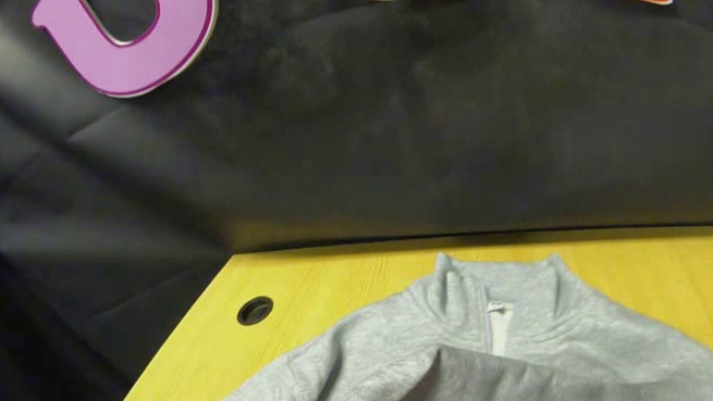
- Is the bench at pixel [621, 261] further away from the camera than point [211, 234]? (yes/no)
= no
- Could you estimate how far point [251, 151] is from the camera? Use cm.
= 39.6
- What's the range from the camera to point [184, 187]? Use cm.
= 42.7
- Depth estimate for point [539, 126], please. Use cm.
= 32.2
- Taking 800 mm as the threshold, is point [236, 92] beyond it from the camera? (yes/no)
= no
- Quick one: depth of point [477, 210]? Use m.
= 0.395
